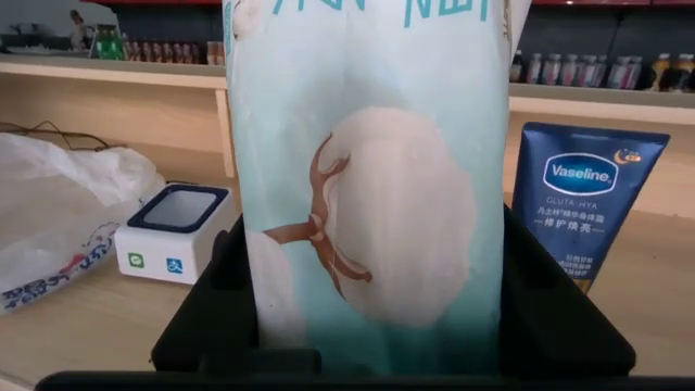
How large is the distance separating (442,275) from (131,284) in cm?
40.5

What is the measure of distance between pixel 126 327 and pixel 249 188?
0.340m

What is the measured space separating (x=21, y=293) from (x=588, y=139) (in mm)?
503

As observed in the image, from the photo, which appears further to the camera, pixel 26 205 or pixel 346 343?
pixel 26 205

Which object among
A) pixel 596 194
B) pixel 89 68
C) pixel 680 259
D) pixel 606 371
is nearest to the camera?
pixel 606 371

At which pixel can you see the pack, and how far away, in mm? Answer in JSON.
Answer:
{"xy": [369, 196], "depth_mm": 77}

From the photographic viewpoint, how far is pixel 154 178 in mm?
511

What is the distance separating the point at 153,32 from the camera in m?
2.324

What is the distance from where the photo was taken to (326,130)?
0.255ft

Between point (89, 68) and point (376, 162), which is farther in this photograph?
point (89, 68)

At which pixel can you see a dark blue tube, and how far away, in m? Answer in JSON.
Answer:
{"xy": [582, 206], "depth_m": 0.269}

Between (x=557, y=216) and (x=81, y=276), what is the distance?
479 millimetres

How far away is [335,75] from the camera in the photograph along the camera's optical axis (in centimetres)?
7.7

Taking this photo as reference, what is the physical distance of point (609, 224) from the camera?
10.60 inches

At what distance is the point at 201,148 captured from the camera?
30.03 inches

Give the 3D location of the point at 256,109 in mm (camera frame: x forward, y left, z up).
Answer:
(79, 20, 19)

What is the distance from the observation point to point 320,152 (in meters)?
0.078

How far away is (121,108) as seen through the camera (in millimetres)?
776

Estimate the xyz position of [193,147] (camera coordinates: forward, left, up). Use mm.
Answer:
(767, 331, 99)
